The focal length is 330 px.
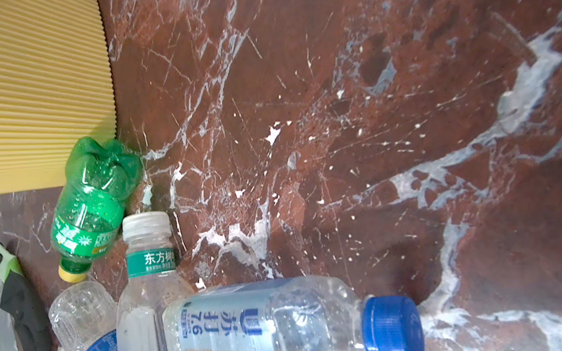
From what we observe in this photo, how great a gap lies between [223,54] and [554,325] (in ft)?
0.79

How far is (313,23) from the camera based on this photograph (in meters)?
0.21

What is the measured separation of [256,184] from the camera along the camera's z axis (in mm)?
238

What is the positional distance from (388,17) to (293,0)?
6.3 cm

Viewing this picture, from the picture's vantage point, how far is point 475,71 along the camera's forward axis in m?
0.17

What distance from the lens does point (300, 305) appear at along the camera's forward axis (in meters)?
0.16

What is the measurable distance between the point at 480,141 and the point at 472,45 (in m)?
0.04

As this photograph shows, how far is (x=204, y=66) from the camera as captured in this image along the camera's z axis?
263 millimetres

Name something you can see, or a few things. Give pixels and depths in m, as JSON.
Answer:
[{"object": "soda bottle", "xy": [278, 336], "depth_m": 0.166}]

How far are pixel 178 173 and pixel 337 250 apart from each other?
6.12 inches

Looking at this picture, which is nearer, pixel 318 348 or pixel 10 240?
pixel 318 348

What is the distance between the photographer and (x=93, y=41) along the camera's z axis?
1.047 ft

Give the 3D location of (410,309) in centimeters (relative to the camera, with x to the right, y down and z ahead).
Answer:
(6.0, 6.0, 15.7)

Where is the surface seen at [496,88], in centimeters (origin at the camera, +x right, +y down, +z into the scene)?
(9.6, -3.6, 16.3)

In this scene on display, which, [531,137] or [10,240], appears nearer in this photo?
[531,137]

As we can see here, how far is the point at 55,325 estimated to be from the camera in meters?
0.31

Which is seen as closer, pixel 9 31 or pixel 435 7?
pixel 435 7

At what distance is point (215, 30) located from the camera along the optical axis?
25.5cm
